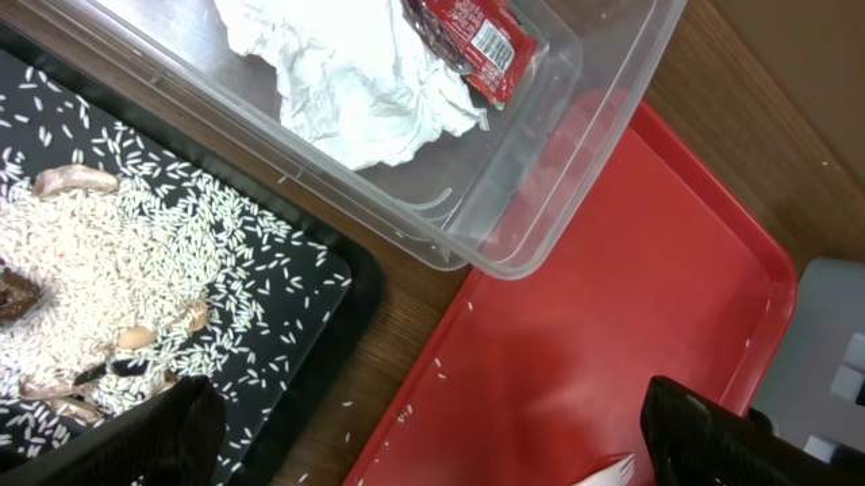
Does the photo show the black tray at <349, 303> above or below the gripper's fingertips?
above
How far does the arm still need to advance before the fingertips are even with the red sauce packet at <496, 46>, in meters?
0.227 m
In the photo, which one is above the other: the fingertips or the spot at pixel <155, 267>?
the spot at pixel <155, 267>
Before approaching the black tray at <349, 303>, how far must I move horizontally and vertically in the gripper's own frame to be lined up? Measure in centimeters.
left 5.0 cm, then down 7.7 cm
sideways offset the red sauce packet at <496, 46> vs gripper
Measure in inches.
right 1.6 in
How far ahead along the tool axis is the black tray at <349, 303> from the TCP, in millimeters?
153 mm
